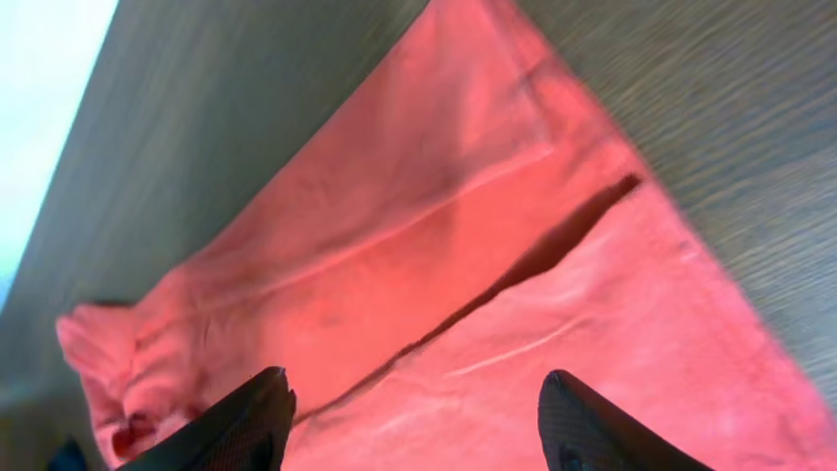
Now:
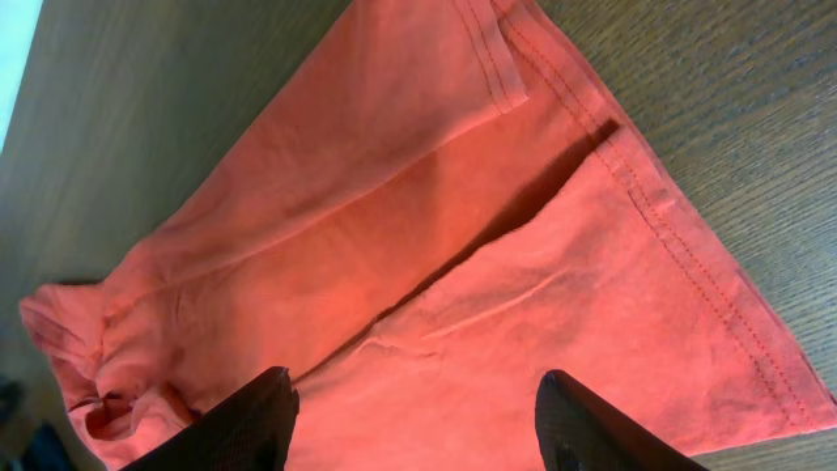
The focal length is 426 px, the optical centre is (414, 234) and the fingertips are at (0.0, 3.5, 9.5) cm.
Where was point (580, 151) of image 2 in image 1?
[602, 202]
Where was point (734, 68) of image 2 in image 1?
[753, 129]
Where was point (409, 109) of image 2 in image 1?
[437, 156]
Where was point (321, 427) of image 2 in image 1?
[339, 459]
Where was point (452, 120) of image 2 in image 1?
[476, 168]
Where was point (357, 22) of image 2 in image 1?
[390, 75]
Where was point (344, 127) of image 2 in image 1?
[375, 170]
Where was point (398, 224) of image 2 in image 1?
[423, 263]
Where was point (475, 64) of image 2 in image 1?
[500, 117]
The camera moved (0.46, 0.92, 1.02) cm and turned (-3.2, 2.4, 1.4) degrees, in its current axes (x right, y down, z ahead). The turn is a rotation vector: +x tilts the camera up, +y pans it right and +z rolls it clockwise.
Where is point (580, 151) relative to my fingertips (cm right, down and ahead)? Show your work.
Same point in image 1: (602, 202)
Lens distortion: small
With the camera's turn undone = (602, 202) rotated by (3.2, -2.4, -1.4) degrees = (581, 174)
Parallax in y = 174 - 151 = 23 px
Pixels from centre = 174 - 234 = -60 px
Depth = (focal length * move down - pixels from centre * move ahead) / parallax = (426 * 0.92 - (-60) * 1.02) / 23 = (391.92 - (-61.2)) / 23 = 453.12 / 23 = 19.7 cm
Right of the camera = (x - centre x) * depth / focal length = (580 - 414) * 19.7 / 426 = 7.7 cm
Down from the camera = (y - centre y) * depth / focal length = (151 - 234) * 19.7 / 426 = -3.8 cm
From the fingertips = (right, down, depth) - fingertips = (7.7, -3.8, 19.7) - (0.0, 3.5, 9.5) = (7.7, -7.3, 10.2) cm
Would the fingertips close on that exact spot? no
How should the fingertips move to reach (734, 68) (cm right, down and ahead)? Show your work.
Same point in image 1: (753, 129)
Lens distortion: small
With the camera's turn undone = (753, 129) rotated by (3.2, -2.4, -1.4) degrees = (727, 99)
Parallax in y = 99 - 68 = 31 px
Pixels from centre = 99 - 234 = -135 px
Depth = (focal length * move down - pixels from centre * move ahead) / parallax = (426 * 0.92 - (-135) * 1.02) / 31 = (391.92 - (-137.7)) / 31 = 529.62 / 31 = 17.1 cm
Right of the camera ~ 13.0 cm
Down from the camera ~ -6.7 cm
From the fingertips = (right, down, depth) - fingertips = (13.0, -6.7, 17.1) - (0.0, 3.5, 9.5) = (13.0, -10.2, 7.6) cm
Would the fingertips close on that exact spot? no
